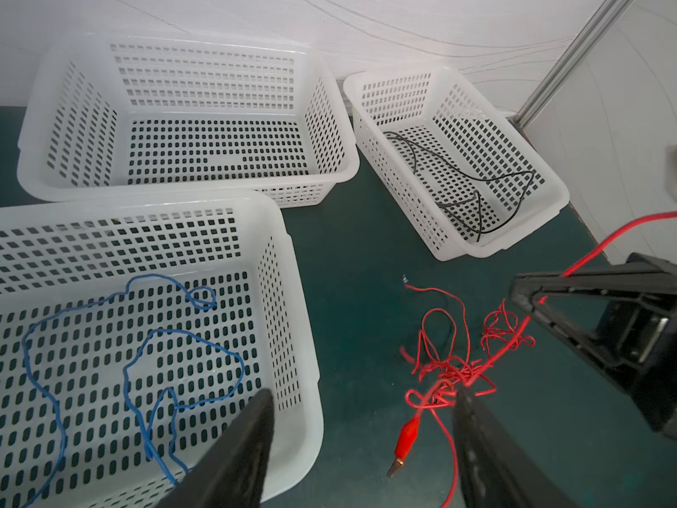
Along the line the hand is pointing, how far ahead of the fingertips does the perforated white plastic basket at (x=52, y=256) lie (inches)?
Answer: About 7.6 inches.
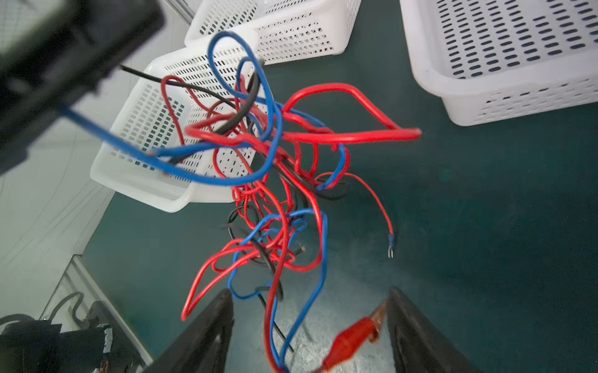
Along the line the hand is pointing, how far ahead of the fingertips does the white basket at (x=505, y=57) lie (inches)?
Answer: About 7.8 inches.
